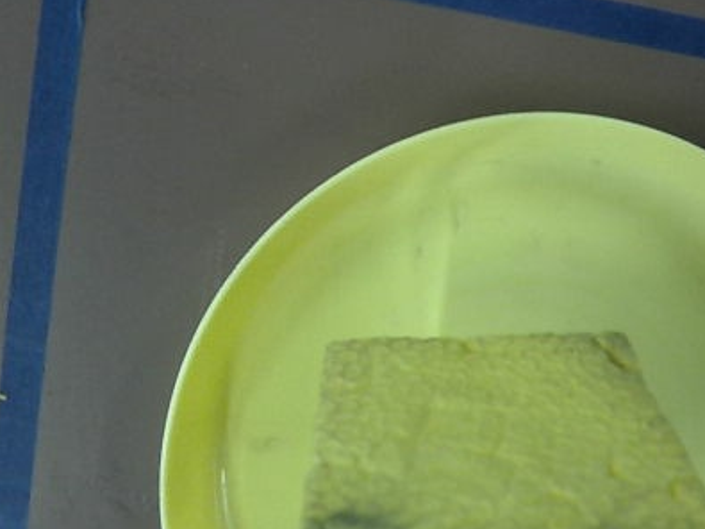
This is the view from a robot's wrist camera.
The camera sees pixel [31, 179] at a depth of two hundred eleven millimetres.
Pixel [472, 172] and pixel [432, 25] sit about thirty-eight millimetres from each other.
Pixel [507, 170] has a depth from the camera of two hundred five millimetres.
